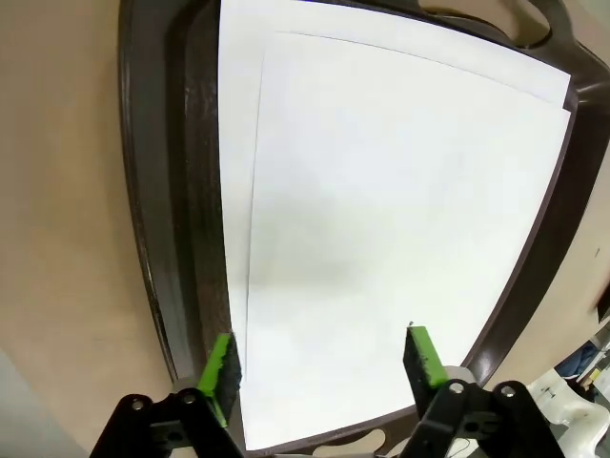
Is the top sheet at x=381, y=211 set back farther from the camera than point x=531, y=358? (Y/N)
N.
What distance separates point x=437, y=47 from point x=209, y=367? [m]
Approximately 0.159 metres.
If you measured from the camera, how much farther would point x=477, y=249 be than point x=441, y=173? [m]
Approximately 0.045 metres.
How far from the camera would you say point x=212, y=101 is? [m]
Approximately 0.115 metres.
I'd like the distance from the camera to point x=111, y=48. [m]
Approximately 0.095 metres.
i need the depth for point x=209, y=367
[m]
Approximately 0.109 metres.
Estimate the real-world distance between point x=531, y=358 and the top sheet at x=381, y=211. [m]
Approximately 0.475 metres.
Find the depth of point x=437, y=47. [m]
Approximately 0.129 metres.
